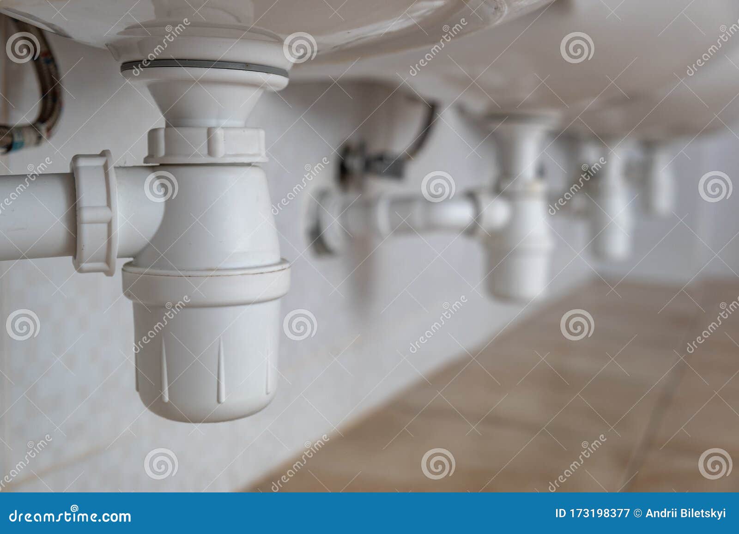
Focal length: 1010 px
(1) Is the surface at column 153, row 318 nearer the camera than the background plumbing pipe at column 405, row 216, or is it the reverse?
Solution: the surface at column 153, row 318
(2) Quick one: depth of the plastic connector nut at column 95, row 212? Roughly is fine.
Solution: 56 centimeters
(3) So which is further, the surface at column 372, row 287 or the surface at column 446, row 276?
Solution: the surface at column 446, row 276
(4) Could you estimate how far the drain pipe at column 465, row 213 is from the camera? Roughly is fine.
Solution: 93 centimeters
(5) I'd like the distance from the camera to the surface at column 385, row 328. Roughly is fine.
Solution: 105 centimeters
(6) The background plumbing pipe at column 405, row 216 and the plastic connector nut at column 95, row 212: distance? Roughly is fine.
Solution: 40 centimeters
